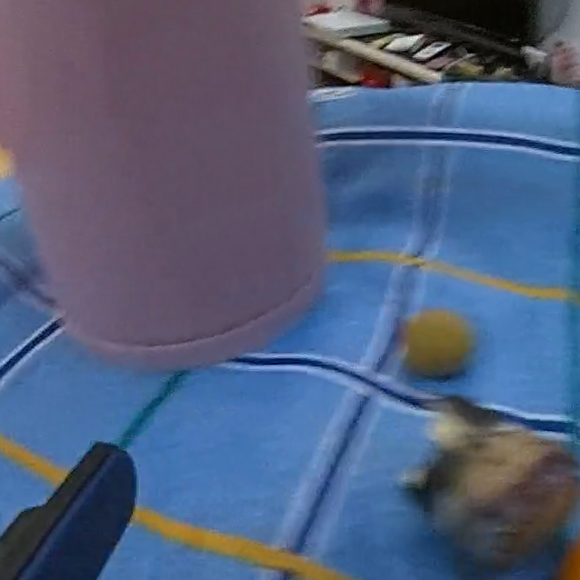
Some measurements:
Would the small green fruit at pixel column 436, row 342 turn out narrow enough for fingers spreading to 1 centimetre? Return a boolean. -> False
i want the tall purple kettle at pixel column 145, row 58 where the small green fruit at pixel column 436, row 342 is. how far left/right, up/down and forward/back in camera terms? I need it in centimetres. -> 9.3 to the right, 9.0 down, 5.2 forward
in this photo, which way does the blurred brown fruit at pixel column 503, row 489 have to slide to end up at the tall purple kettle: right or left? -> left
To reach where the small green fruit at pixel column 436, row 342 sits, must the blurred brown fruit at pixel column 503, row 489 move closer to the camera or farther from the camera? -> farther
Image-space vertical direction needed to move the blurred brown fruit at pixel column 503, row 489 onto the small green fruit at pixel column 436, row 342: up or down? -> up
